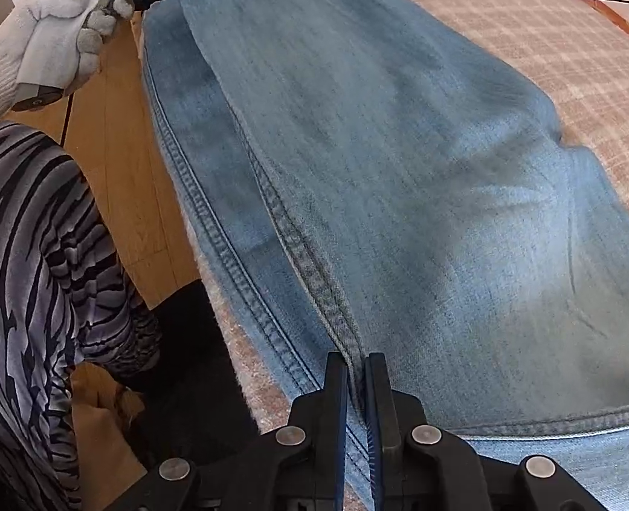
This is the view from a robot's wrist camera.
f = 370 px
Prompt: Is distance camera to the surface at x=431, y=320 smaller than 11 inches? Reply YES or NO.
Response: YES.

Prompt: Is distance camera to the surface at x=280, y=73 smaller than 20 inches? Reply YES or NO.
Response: YES.

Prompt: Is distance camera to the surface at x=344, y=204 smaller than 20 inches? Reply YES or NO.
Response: YES.

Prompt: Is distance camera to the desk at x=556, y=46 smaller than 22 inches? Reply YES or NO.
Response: YES.

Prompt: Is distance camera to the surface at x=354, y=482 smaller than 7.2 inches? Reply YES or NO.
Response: YES.

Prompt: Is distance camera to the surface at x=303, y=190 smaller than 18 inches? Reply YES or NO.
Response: YES.

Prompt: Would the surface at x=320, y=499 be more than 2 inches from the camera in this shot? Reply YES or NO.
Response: YES.

